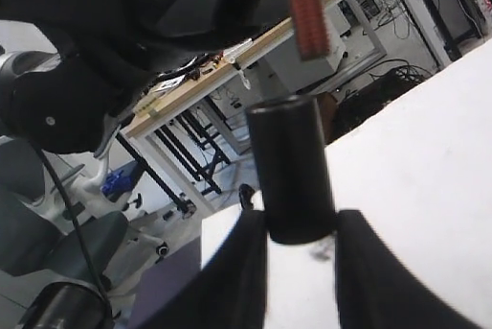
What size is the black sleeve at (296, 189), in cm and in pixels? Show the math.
True size ~ 3.5 cm
Edges: (280, 98), (306, 243)
Apparent size = sqrt((306 - 280)**2 + (243 - 98)**2) = 147 px
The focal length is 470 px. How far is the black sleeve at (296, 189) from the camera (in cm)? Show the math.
Depth = focal length * true size / apparent size = 470 * 3.5 / 147 = 11.2 cm
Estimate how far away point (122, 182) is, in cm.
243.0
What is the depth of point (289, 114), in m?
0.110
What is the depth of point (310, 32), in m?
0.126
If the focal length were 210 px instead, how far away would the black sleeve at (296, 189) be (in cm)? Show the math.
Depth = focal length * true size / apparent size = 210 * 3.5 / 147 = 5.0 cm
